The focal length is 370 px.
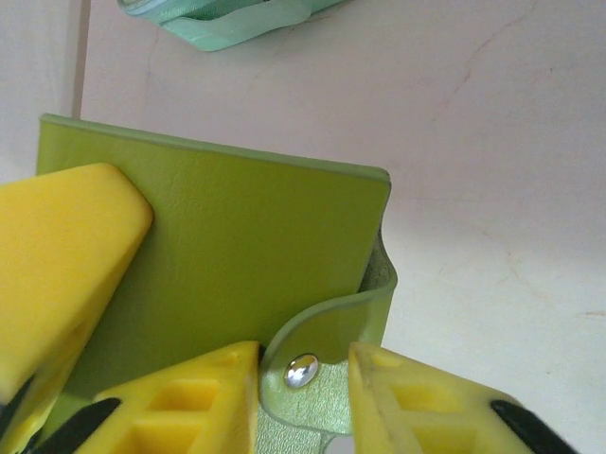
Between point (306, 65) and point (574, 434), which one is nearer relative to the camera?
point (574, 434)

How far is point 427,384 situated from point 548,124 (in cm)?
19.2

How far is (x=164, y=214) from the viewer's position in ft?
0.25

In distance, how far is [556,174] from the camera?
0.651ft

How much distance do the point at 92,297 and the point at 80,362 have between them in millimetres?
31

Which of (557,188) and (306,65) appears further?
(306,65)

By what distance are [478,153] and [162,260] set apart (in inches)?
8.06

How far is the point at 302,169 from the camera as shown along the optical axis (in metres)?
0.07

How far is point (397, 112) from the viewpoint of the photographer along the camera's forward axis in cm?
25.5

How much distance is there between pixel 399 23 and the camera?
25.6cm

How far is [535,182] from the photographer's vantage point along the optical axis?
8.03 inches

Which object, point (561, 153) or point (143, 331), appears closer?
point (143, 331)

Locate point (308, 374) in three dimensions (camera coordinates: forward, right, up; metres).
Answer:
(0.087, 0.002, -0.034)

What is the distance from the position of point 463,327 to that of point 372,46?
0.20m

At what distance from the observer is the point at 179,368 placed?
0.248 ft

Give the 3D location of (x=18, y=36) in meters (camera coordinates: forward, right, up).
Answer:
(0.525, -0.402, 0.271)

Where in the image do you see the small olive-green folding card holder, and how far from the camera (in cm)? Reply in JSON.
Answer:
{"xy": [246, 246], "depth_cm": 7.8}

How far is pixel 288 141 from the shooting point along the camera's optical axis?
1.019 ft
